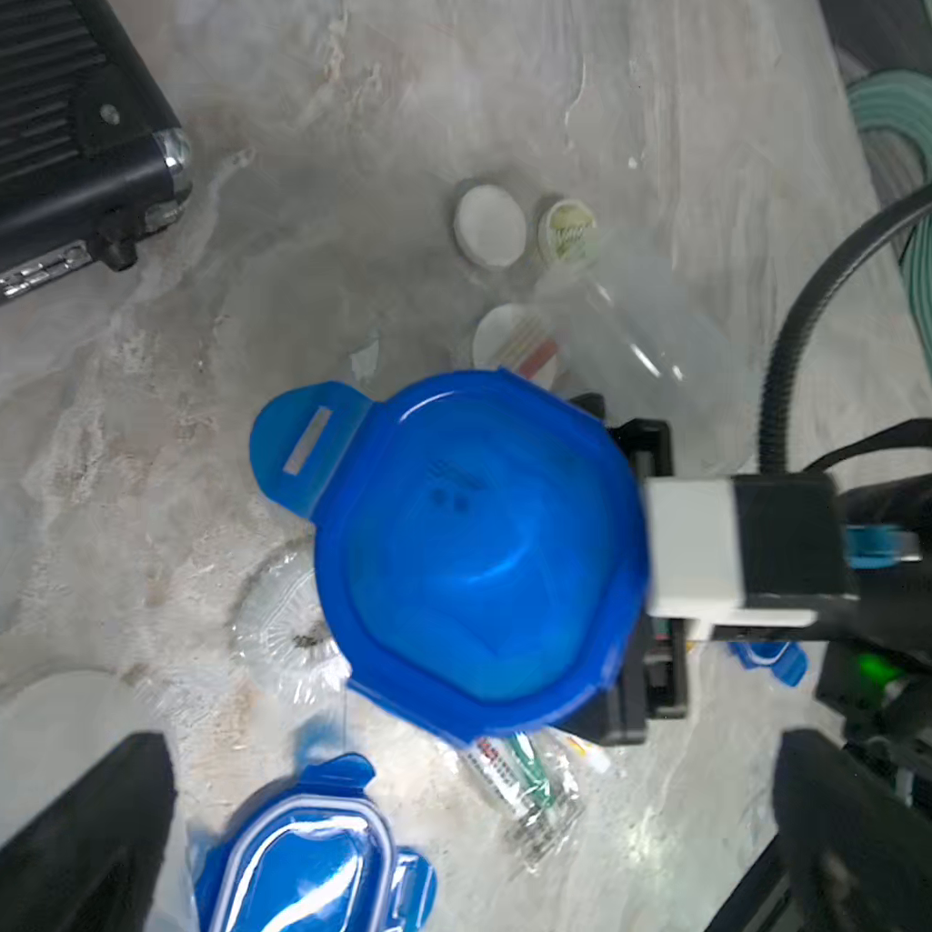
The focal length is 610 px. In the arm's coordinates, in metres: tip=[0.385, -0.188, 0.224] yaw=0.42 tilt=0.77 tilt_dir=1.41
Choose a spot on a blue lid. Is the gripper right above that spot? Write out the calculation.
Blue lid: at (467, 491)
Where the gripper would land: (349, 662)
Error right in the picture ≈ 0.028 m
Error up in the picture ≈ 0.039 m
Picture right, in the arm's axes = (cos(yaw), sin(yaw)) = (cos(0.42), sin(0.42)) = (0.913, 0.408)
Picture up, in the arm's axes = (-sin(yaw), cos(yaw)) = (-0.408, 0.913)
Move = error right × picture right + error up × picture up = 0.028 × (0.913, 0.408) + 0.039 × (-0.408, 0.913) = (0.010, 0.047) m
Goal = tip + move = (0.385, -0.188) + (0.010, 0.047) = (0.395, -0.141) m
Distance to move = √(0.010² + 0.047²) = 0.048 m
Lined up (within 0.02 m)? 0.048 ≥ 0.02, so no
